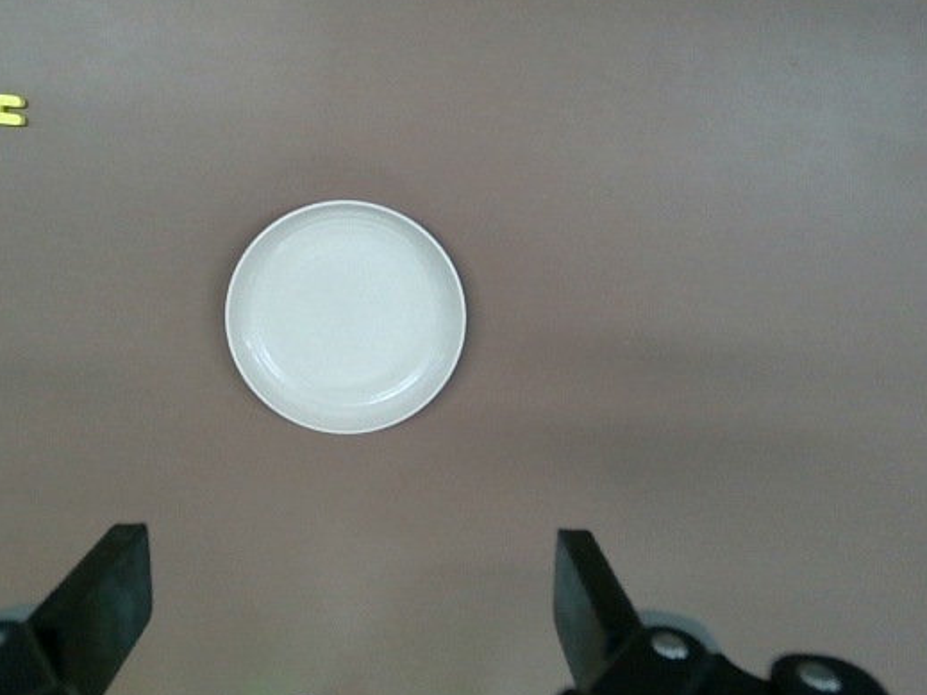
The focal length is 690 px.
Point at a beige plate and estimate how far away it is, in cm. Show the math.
Pixel: (345, 318)
Edge pixels: (225, 317), (467, 317)
Span in the image = 467 - 225 = 242 px
Real span ≈ 20.1 cm
Distance = focal length × real span / span in the image = 690 × 20.1 / 242 = 57.3 cm
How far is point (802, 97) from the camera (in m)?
0.565
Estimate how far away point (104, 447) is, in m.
0.618
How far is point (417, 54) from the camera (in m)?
0.555
